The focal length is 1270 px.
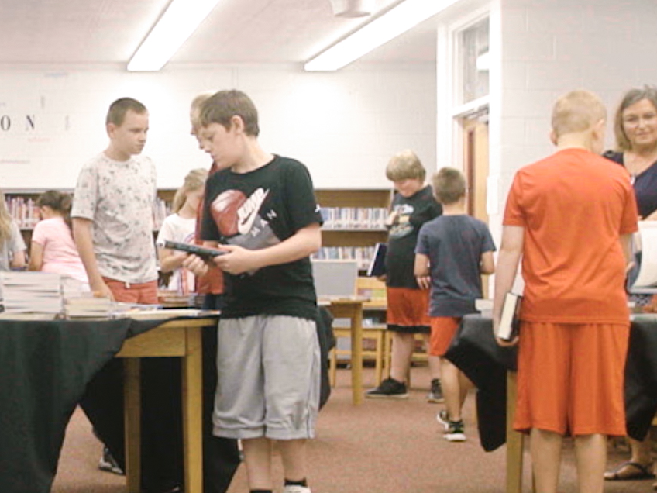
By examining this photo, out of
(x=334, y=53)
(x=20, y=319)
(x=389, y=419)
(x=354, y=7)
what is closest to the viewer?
(x=20, y=319)

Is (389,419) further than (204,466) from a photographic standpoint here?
Yes

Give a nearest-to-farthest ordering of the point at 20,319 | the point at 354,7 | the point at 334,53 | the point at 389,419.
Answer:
1. the point at 20,319
2. the point at 389,419
3. the point at 354,7
4. the point at 334,53

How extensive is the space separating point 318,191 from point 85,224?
8403 mm

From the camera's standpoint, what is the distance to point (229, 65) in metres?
12.9

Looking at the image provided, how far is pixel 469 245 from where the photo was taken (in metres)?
6.94

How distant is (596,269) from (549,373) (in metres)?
0.34

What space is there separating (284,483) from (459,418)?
8.57 feet

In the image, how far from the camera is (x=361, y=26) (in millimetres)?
11187

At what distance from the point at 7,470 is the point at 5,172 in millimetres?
9213

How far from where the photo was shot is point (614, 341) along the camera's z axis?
3960mm

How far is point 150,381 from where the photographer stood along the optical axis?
4544 millimetres

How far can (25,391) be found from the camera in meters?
3.70

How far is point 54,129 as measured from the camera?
12.6 meters

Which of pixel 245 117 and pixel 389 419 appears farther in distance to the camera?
pixel 389 419

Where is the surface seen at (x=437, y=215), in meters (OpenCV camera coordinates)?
(0.73, -0.22, 8.84)

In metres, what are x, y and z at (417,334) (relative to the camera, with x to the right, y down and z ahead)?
(0.58, 0.58, 8.65)

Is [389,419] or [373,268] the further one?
[373,268]

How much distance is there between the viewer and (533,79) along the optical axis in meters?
9.91

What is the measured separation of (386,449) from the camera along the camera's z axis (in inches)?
238

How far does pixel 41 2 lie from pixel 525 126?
384 cm

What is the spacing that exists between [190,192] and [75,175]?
222 inches

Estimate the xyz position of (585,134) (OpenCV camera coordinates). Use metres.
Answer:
(0.79, -0.35, 4.11)
